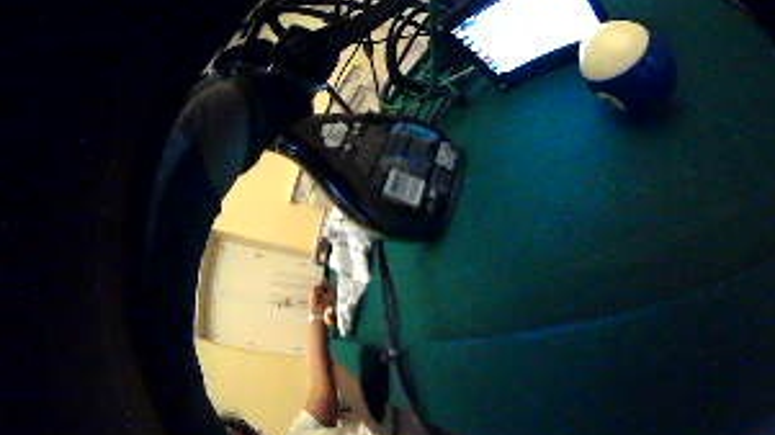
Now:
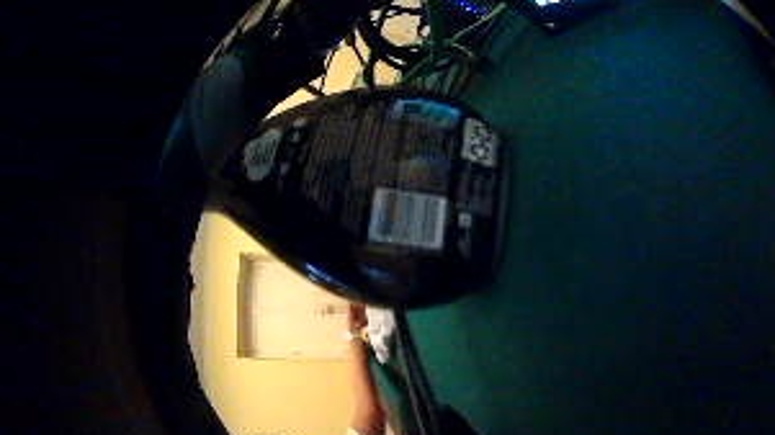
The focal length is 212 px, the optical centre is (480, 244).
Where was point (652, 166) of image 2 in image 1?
[524, 170]
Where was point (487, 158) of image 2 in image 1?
[450, 164]
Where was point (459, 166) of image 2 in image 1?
[433, 166]
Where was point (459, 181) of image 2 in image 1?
[432, 174]
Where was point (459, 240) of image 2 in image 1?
[427, 204]
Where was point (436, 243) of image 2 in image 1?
[416, 201]
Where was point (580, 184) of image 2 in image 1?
[492, 180]
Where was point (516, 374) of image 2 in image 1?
[451, 287]
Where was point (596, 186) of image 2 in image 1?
[498, 180]
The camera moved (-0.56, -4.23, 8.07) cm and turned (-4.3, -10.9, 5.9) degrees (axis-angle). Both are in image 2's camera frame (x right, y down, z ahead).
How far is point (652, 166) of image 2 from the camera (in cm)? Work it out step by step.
Same point in image 1: (524, 170)
Lens distortion: too large to triangulate
Estimated depth ≈ 5.1 cm
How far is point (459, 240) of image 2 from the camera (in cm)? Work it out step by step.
Same point in image 1: (427, 204)
Lens distortion: small
Corrected for the turn = (427, 204) rotated by (4.3, 10.9, -5.9) degrees = (463, 192)
Parallax in y = 192 − 240 = -48 px
Pixels from centre = 192 − 244 = -52 px
Depth = (focal length × move down − pixels from centre × move ahead) / parallax = (212 × (-4.23) − (-52) × 8.07) / (-48) = (-896.76 − (-419.64)) / (-48) = -477.12 / (-48) = 9.9 cm
